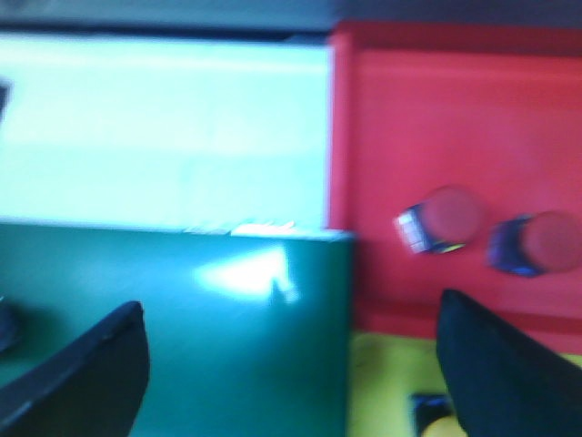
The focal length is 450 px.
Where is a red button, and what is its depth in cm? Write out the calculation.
Location: (552, 234)
Opposite edges: (551, 211), (551, 270)
Size in the image = 270 - 211 = 59 px
Real size ≈ 3.6 cm
Distance = focal length · real size / size in the image = 450 · 3.6 / 59 = 27.5 cm
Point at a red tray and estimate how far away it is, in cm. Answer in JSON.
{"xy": [474, 106], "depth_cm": 37.0}
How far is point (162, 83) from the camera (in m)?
0.392
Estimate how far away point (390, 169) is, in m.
0.367
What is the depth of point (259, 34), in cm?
39.2
